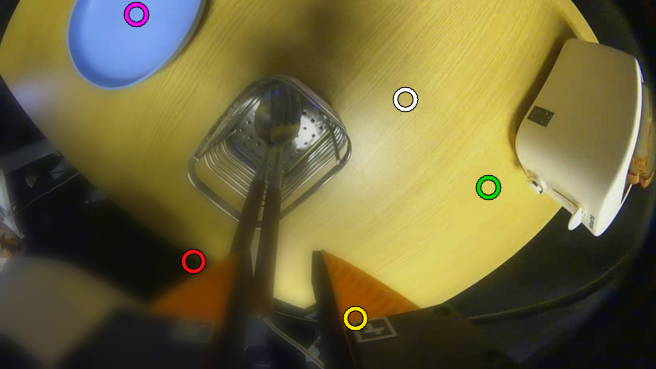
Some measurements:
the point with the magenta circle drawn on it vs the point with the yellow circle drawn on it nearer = point with the yellow circle drawn on it
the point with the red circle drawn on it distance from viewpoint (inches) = 13.6
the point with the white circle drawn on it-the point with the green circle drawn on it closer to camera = point with the white circle drawn on it
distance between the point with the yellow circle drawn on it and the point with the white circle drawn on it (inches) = 8.6
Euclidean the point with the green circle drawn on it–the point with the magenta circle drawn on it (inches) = 18.7
